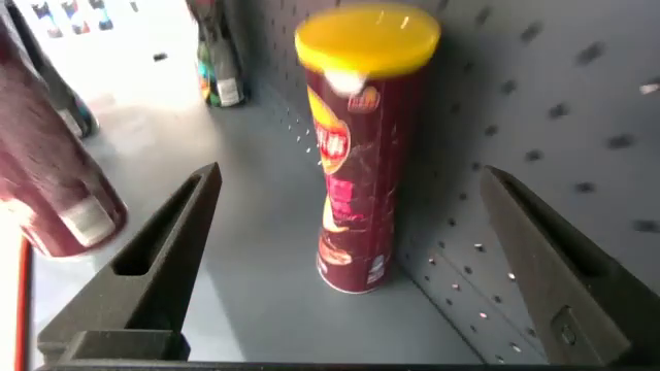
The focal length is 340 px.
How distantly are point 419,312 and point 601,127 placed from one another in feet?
0.66

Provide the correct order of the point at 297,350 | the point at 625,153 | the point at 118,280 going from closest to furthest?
the point at 118,280 < the point at 625,153 < the point at 297,350

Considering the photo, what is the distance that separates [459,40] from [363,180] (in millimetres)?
94

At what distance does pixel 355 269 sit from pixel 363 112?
5.75 inches

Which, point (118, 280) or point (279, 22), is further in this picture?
point (279, 22)

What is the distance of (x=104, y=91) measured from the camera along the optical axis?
55.4 centimetres

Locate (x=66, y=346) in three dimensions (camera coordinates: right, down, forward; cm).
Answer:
(-4.8, 3.0, 6.1)

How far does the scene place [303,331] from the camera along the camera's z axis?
0.924 feet

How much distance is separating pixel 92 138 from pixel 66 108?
0.164ft

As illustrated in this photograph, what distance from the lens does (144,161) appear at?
421 mm

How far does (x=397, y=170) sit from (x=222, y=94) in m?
0.36

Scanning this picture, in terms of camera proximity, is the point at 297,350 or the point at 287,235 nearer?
the point at 297,350

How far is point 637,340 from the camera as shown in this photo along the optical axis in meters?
0.06

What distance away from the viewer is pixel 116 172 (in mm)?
407

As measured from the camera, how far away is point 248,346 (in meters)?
0.27

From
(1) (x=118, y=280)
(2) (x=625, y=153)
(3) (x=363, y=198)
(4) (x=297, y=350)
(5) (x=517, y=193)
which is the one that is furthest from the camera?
(4) (x=297, y=350)

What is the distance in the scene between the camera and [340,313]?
291 mm

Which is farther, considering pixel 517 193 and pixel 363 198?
pixel 363 198

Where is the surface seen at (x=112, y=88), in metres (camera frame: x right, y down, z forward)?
(-0.360, -0.161, 0.558)

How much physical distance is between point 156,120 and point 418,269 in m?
0.42

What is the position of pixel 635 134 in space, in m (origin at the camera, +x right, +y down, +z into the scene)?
(0.120, -0.020, 0.131)

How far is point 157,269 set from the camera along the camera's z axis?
0.254 ft

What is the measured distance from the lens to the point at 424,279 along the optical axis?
296 millimetres
